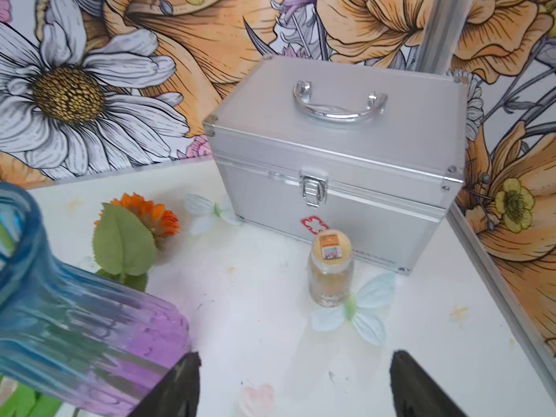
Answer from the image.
Measure how far the orange flower at (156, 218) is from the gripper's fingertips.
323 millimetres.
Before grasping the metal box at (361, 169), does the gripper need to go left?
No.
How far are you from the vase? Measure from the fingertips.
Looks like 189 millimetres.
Along the hand's up/down axis, how far is the metal box from the gripper's pointing line?
Looks like 12 millimetres up.
How far is the metal box beyond where the jaws currently end, along the gripper axis?
173 millimetres.
